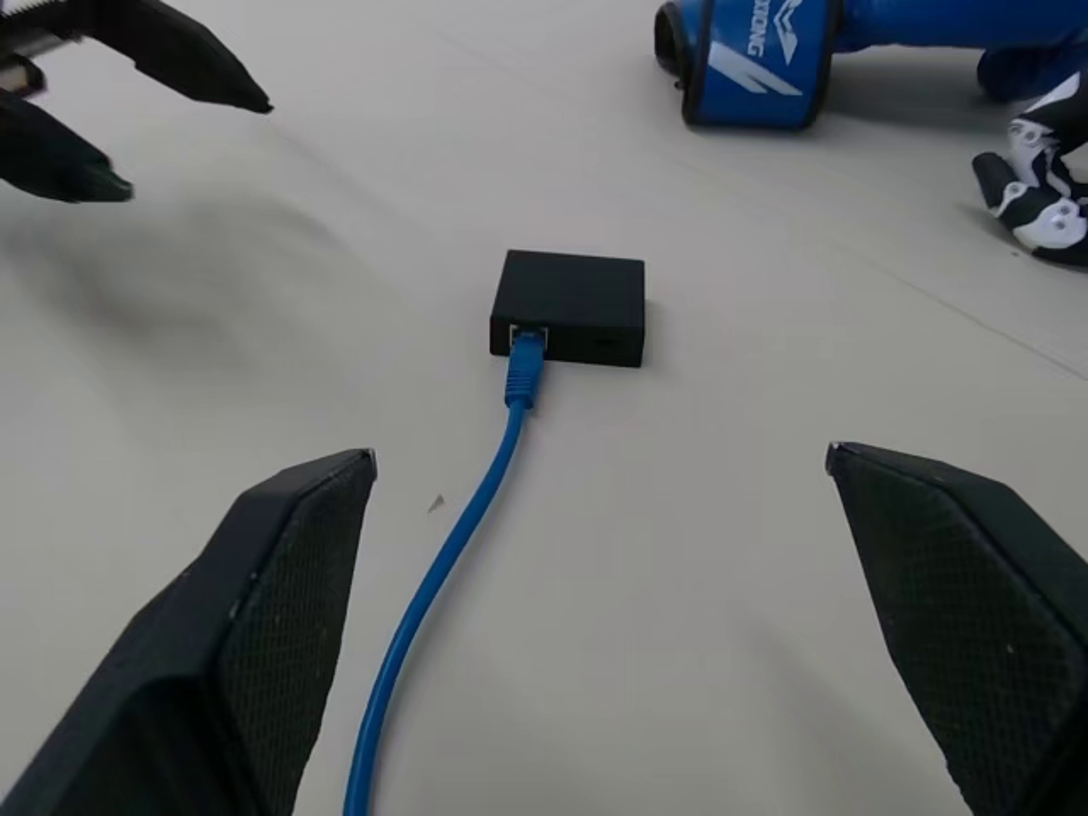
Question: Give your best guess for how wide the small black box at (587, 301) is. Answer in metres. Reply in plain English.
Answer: Roughly 0.05 m.

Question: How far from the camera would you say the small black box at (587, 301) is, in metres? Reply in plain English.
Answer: The depth is 0.25 m.

